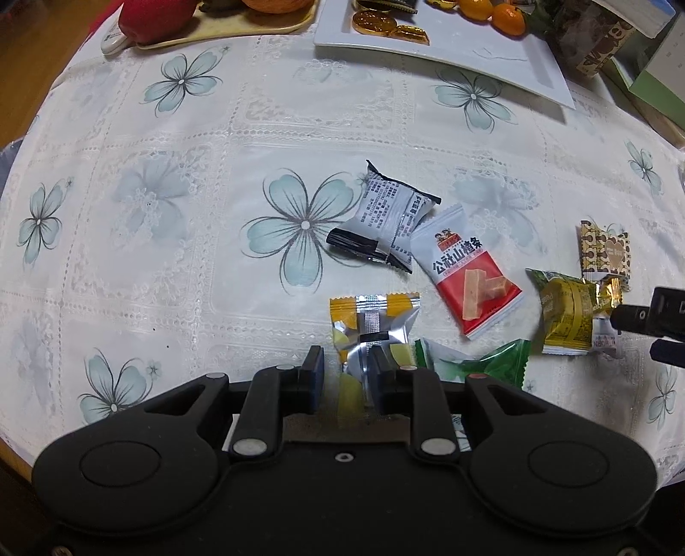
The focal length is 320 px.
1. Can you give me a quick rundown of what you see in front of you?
I see a table covered with a pale cloth, with several small wrapped snacks scattered across it. At the far side there is a white tray holding small orange fruits and gold-wrapped items, beside a board with larger fruit. My black gripper is at the bottom of the view, close to a shiny wrapped packet.
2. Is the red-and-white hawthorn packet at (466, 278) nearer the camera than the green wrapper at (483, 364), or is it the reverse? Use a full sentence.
In the depth comparison of the red-and-white hawthorn packet at (466, 278) and the green wrapper at (483, 364), the closer one is the green wrapper.
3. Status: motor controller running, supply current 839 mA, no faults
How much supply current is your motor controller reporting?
It's reporting 839 mA.
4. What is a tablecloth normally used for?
It is used to cover and protect a table and make it look nicer.
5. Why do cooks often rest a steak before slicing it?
To help it keep its juices.
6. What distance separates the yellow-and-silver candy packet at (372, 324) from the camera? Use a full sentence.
The camera is separated from the yellow-and-silver candy packet at (372, 324) by 18 centimeters.
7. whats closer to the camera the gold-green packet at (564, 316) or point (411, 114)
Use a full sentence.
In the comparison between the gold-green packet at (564, 316) and point (411, 114), the closer to the camera is the gold-green packet at (564, 316).
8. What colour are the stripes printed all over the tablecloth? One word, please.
Flowers
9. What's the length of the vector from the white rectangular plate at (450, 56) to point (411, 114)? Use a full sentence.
The distance from the white rectangular plate at (450, 56) to point (411, 114) is 7 centimeters.
